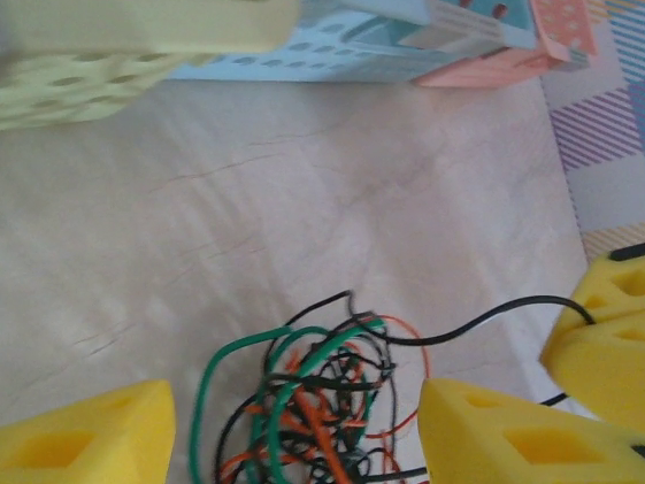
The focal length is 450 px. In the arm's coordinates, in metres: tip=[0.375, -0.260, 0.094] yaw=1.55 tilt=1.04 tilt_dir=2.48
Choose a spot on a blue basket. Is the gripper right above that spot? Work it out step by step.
Blue basket: at (366, 29)
Where the gripper would land: (132, 395)
Offset right in the image ~ 0.039 m
Offset up in the image ~ 0.121 m
Image right, in the arm's axes = (cos(yaw), sin(yaw)) = (cos(1.55), sin(1.55)) = (0.021, 1.000)
Image up, in the arm's axes = (-sin(yaw), cos(yaw)) = (-1.000, 0.021)
Move = offset right * image right + offset up * image up = 0.039 * (0.021, 1.000) + 0.121 * (-1.000, 0.021) = (-0.120, 0.042) m
Target = tip + move = (0.375, -0.260) + (-0.120, 0.042) = (0.255, -0.218) m
Length of the move = sqrt((-0.120)**2 + 0.042**2) = 0.127 m
Lined up (within 0.02 m)? 0.127 >= 0.02, so no
